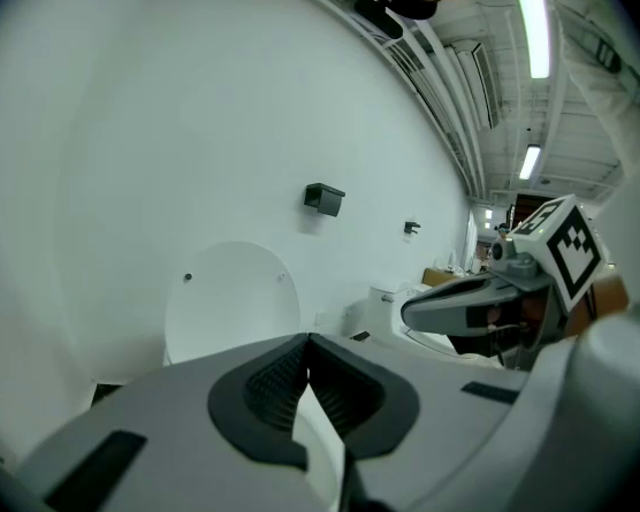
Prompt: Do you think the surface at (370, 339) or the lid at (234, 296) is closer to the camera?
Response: lid at (234, 296)

